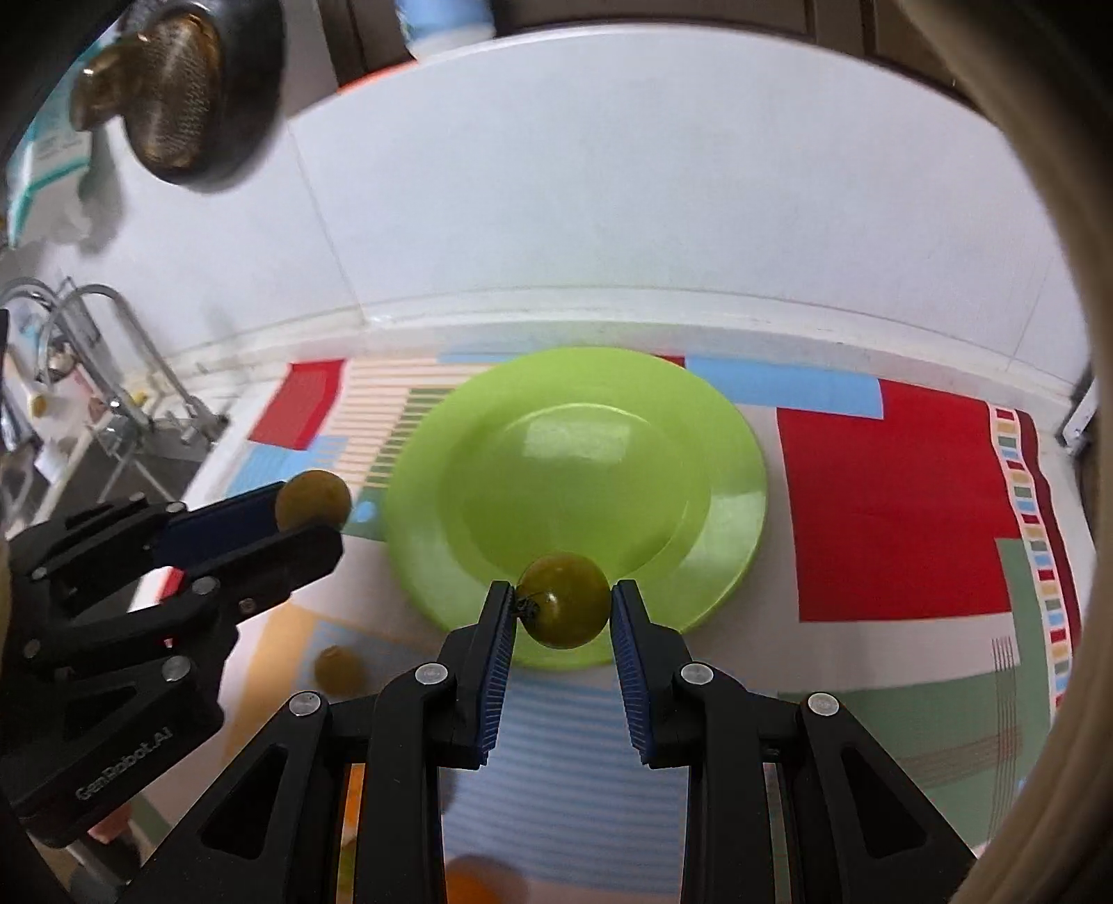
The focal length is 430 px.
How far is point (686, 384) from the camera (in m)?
0.267
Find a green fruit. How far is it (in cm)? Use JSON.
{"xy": [562, 591], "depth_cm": 11.3}
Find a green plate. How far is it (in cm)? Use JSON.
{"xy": [609, 456], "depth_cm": 25.6}
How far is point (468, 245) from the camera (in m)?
0.268
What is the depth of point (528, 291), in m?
0.293
